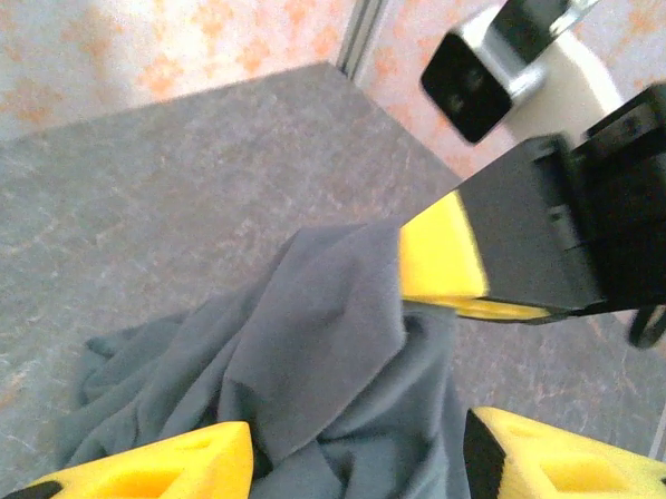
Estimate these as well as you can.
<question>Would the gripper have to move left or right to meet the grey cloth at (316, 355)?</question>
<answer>Left.</answer>
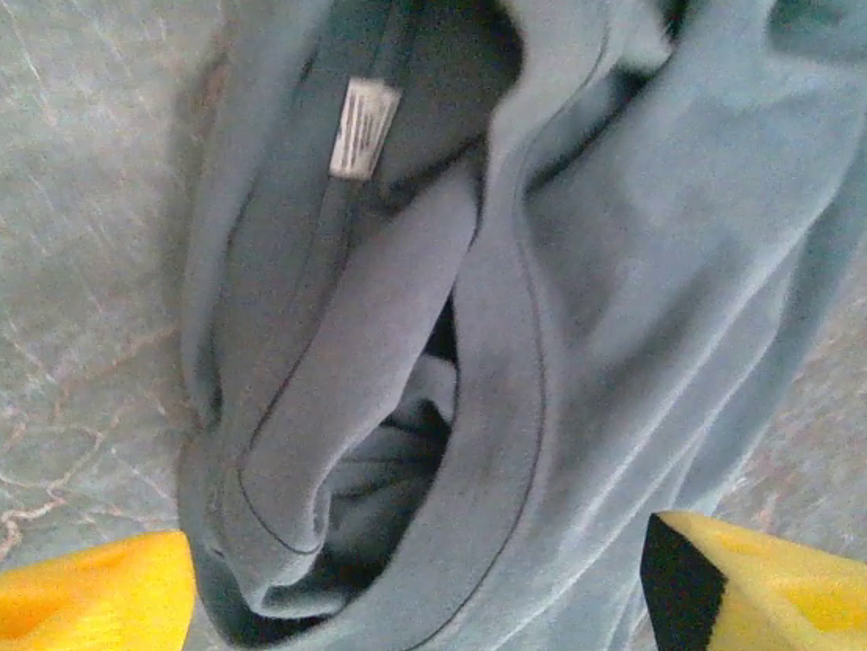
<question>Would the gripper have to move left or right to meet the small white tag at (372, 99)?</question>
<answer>Left.</answer>
